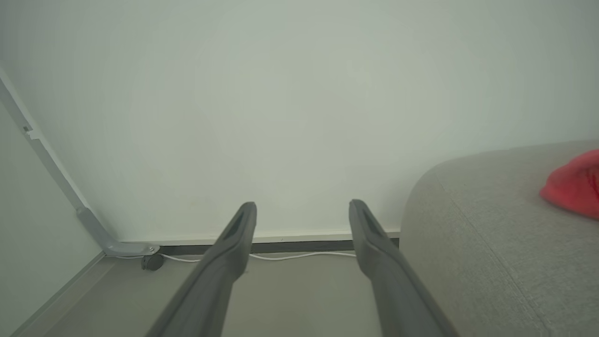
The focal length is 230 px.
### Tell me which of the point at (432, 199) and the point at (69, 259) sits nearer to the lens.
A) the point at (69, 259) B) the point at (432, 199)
B

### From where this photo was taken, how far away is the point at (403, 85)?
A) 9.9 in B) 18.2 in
B

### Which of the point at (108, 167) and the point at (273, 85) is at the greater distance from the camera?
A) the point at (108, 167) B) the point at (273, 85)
A

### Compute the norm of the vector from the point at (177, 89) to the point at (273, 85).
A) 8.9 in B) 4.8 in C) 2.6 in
A

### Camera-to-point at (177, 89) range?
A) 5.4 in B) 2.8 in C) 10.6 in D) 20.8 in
D

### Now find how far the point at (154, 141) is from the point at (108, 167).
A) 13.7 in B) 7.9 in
B

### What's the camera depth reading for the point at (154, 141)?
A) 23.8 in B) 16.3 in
A

